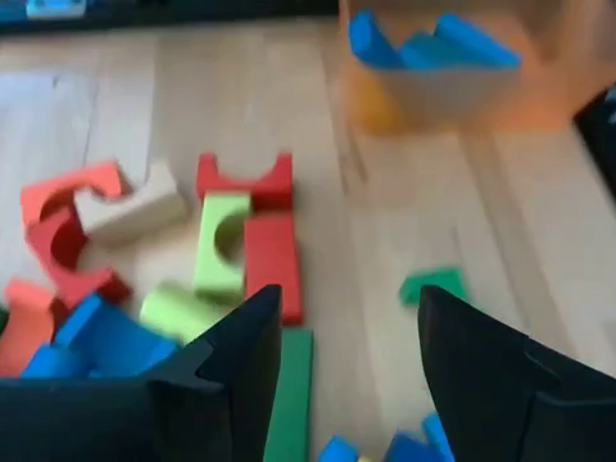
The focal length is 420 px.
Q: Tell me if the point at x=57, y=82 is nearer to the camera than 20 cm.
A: Nope
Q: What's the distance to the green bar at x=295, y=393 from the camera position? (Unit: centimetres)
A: Approx. 21.5 cm
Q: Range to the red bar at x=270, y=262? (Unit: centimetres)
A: Approx. 23.3 cm
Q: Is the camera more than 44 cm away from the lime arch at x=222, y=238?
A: Nope
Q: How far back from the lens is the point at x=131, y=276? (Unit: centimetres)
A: Approx. 26.0 cm
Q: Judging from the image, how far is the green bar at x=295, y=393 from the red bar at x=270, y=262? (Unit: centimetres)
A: Approx. 7.1 cm
